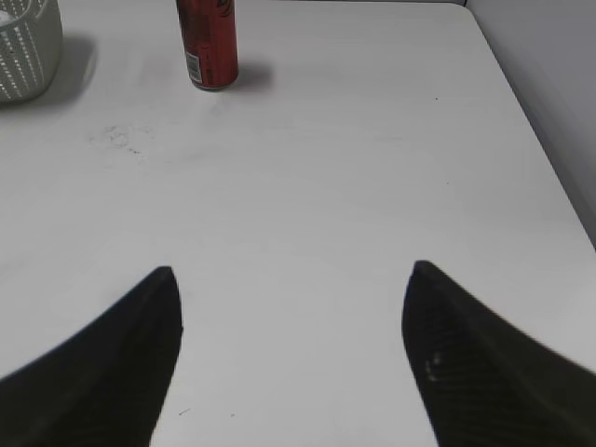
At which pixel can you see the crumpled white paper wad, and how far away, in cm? I can't spot any crumpled white paper wad.
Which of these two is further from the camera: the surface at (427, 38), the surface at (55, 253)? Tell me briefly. Looks like the surface at (427, 38).
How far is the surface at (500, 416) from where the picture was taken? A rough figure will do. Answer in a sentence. The surface at (500, 416) sits about 7 cm away.
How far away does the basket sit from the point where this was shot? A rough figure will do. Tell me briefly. Looks like 45 cm.
